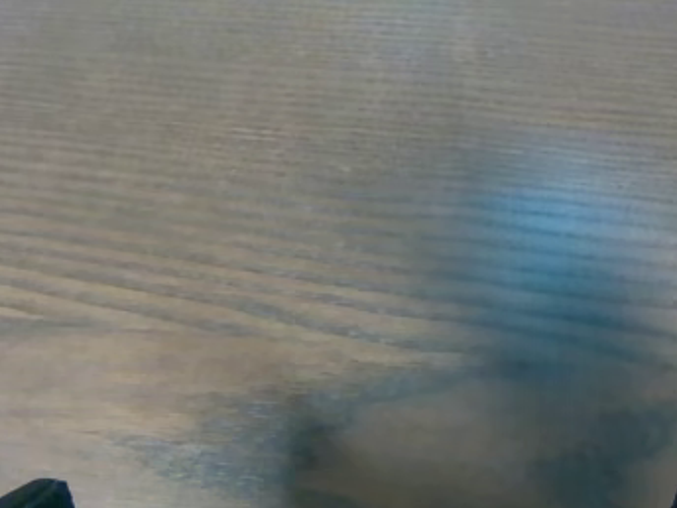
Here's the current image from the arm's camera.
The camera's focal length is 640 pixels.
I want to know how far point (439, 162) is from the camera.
About 9.0 inches
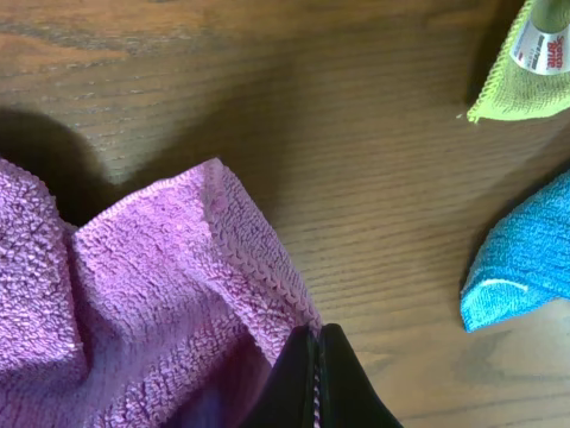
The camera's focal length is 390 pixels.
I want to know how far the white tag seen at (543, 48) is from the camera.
About 6.6 inches
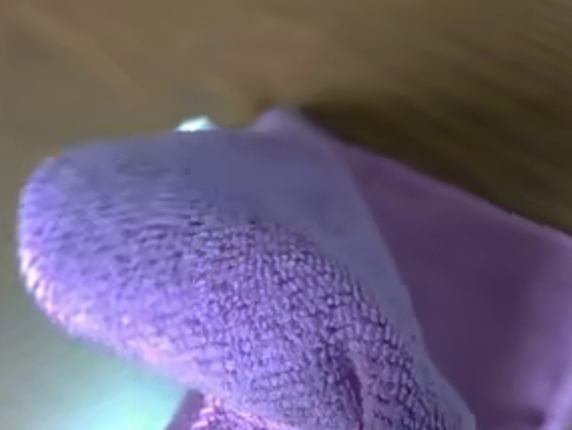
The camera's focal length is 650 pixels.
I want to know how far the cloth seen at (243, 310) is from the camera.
About 4.4 inches
